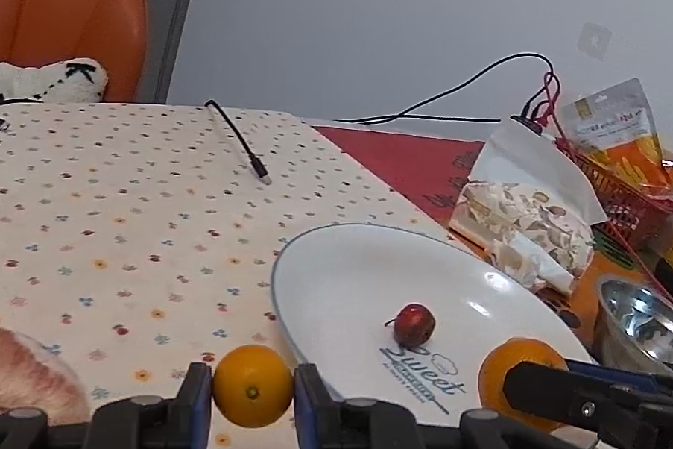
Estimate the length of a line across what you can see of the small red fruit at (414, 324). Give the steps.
Physical span: about 2.6 cm
Endpoints: (396, 343), (429, 310)
Span in the image = sqrt((429 - 396)^2 + (343 - 310)^2) = 47 px
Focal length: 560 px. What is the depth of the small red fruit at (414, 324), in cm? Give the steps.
Distance from the camera = focal length * physical span / span in the image = 560 * 2.6 / 47 = 31.0 cm
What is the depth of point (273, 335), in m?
0.299
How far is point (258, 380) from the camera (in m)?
0.144
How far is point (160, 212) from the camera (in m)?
0.378
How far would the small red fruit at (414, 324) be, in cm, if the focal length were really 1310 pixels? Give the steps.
Distance from the camera = focal length * physical span / span in the image = 1310 * 2.6 / 47 = 72.5 cm
